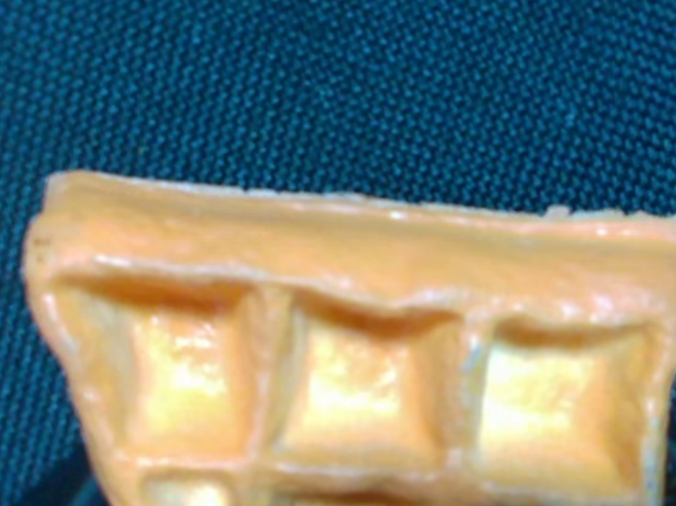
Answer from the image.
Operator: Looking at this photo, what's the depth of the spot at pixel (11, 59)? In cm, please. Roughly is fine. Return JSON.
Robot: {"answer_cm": 12}
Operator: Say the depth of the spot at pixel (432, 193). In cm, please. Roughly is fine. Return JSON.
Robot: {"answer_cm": 12}
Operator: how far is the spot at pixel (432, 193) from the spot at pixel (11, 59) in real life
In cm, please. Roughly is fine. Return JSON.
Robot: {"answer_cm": 6}
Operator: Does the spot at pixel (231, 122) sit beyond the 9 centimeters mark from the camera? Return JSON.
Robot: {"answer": true}
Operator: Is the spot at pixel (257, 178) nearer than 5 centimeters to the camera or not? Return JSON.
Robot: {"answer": false}
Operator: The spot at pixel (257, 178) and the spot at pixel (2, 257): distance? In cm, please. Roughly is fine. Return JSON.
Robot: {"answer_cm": 4}
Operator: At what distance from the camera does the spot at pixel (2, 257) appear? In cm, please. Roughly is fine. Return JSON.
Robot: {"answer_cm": 12}
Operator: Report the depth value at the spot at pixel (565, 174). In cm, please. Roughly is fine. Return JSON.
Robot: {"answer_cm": 12}
